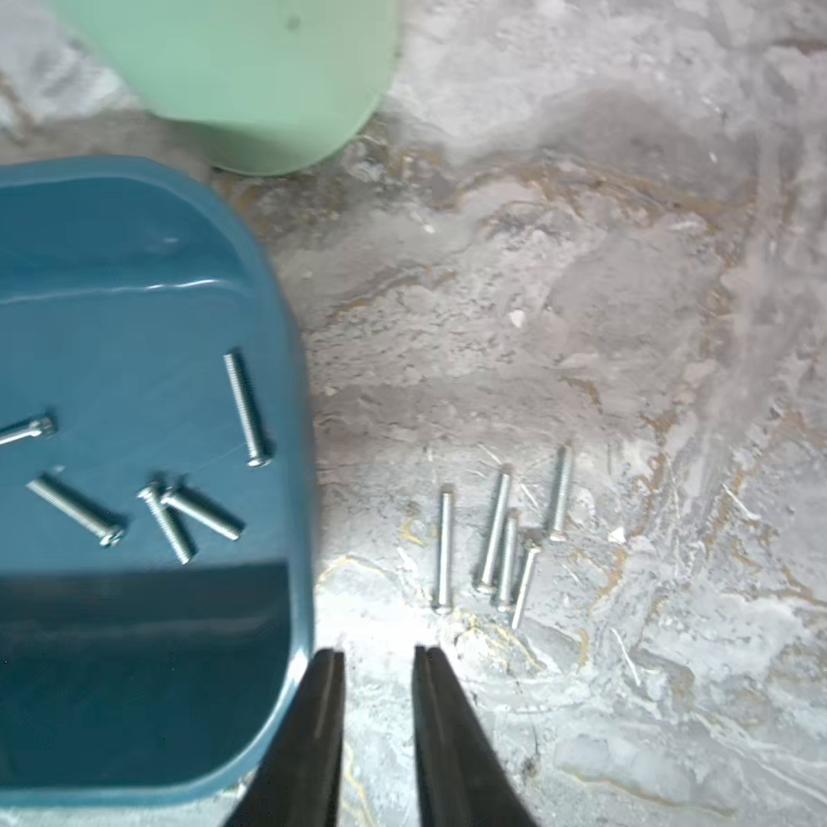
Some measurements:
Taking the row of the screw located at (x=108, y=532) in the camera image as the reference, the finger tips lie below it.
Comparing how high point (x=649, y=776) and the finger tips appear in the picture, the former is lower.
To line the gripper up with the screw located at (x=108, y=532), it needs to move 5 inches left.
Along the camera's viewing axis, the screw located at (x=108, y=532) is 8 inches out.
